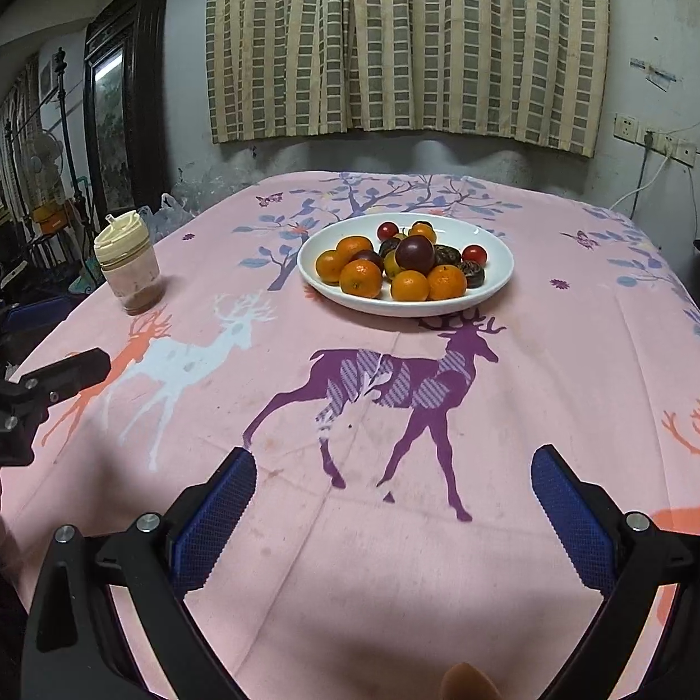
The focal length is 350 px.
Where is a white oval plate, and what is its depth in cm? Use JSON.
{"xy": [453, 233], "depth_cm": 46.5}
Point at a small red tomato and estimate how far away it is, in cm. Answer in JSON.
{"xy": [475, 253], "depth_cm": 39.0}
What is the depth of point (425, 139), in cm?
101.5
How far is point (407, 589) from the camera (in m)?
0.160
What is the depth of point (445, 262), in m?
0.390
